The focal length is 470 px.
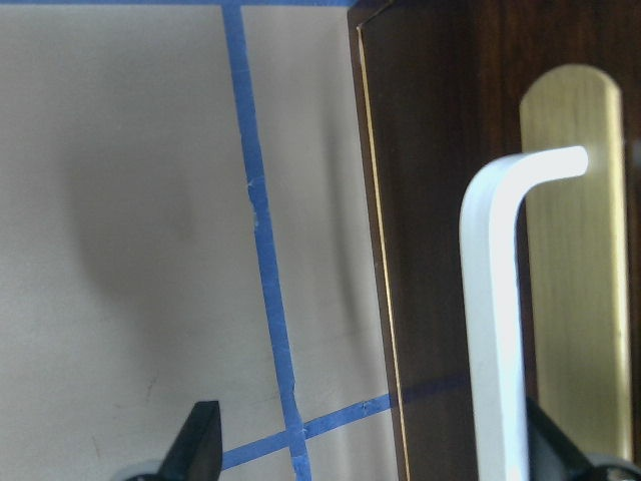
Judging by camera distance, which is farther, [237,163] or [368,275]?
[368,275]

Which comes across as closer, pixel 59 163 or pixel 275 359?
pixel 59 163

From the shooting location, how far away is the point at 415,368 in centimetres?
26.8

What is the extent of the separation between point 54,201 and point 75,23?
84 millimetres

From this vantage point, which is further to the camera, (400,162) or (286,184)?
(286,184)

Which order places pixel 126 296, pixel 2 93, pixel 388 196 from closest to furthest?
pixel 2 93 → pixel 126 296 → pixel 388 196

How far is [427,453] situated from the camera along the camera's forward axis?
0.274 meters

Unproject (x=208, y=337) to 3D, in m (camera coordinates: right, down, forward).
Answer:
(-0.067, 0.054, 0.261)

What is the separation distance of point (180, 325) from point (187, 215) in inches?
2.34

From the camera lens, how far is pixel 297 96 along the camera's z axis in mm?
262

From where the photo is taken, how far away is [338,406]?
0.298m

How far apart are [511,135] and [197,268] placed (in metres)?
0.169

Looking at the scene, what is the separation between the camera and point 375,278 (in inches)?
11.66

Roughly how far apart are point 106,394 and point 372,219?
0.175 meters

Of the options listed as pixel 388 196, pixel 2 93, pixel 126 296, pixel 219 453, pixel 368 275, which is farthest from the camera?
pixel 368 275

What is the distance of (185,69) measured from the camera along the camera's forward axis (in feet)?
0.781

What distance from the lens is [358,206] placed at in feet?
0.935

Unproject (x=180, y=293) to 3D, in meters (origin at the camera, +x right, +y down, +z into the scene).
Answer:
(-0.079, 0.029, 0.252)

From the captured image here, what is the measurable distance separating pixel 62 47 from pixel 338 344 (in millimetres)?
215

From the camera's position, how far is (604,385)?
0.139 m

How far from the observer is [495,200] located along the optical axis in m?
0.125

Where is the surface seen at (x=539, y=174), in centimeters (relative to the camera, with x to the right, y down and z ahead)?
(5.8, -1.8, 13.0)

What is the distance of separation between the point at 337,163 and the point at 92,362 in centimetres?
16.9
